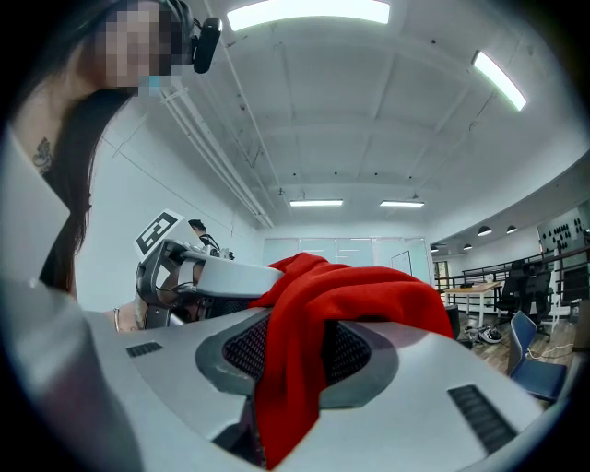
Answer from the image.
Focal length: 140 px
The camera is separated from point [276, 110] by 1.99 m.
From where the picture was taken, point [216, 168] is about 2.00 m away.
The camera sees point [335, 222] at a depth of 4.44 m.
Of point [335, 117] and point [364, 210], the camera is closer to point [335, 117].
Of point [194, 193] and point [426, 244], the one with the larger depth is point [426, 244].
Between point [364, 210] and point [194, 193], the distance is 4.72 m.
